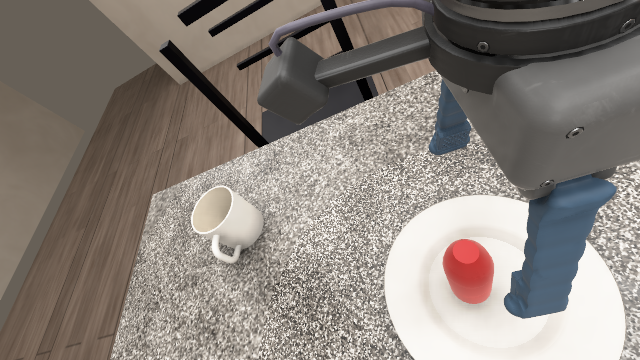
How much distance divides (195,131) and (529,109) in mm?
2507

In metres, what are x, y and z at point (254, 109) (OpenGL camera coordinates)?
(-0.479, 0.516, -2.110)

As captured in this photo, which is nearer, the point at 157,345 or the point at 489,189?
the point at 489,189

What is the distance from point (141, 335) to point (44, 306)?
2257 mm

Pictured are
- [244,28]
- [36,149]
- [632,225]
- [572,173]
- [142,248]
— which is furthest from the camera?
[36,149]

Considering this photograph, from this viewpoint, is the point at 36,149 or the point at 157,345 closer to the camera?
the point at 157,345

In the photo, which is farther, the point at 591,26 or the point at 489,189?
the point at 489,189

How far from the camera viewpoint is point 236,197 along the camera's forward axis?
495 mm

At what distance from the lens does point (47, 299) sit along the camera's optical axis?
2.05 m

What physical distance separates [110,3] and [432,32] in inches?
120.14

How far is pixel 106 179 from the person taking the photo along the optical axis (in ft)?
8.47

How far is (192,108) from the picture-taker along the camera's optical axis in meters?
2.54

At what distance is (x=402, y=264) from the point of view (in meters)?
0.39

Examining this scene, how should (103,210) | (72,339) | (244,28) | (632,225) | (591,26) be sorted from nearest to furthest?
(591,26), (632,225), (72,339), (103,210), (244,28)

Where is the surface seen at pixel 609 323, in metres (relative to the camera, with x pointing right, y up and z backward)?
(0.280, -0.139, -0.279)

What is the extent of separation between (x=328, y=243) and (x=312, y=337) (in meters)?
0.14

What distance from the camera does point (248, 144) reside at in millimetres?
1933

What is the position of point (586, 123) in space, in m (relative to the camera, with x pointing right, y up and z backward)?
(0.069, 0.015, -0.074)

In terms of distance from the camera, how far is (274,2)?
240.1cm

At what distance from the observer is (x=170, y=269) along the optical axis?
60.0 cm

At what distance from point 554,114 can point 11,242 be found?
371.8cm

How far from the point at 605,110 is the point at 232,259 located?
49.4 cm

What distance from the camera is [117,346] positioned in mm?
558
